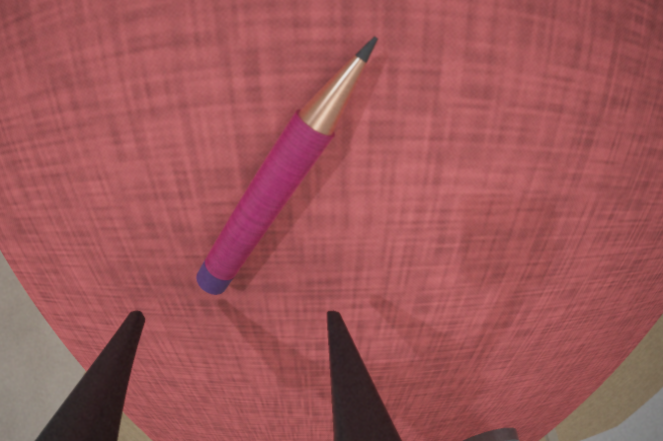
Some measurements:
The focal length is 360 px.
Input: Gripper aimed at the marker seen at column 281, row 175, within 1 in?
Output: no
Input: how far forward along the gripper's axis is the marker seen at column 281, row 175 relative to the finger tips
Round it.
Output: 1 in
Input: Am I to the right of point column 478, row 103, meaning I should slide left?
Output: no
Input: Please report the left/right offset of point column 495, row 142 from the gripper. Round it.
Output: 4 in right
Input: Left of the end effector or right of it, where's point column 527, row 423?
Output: right
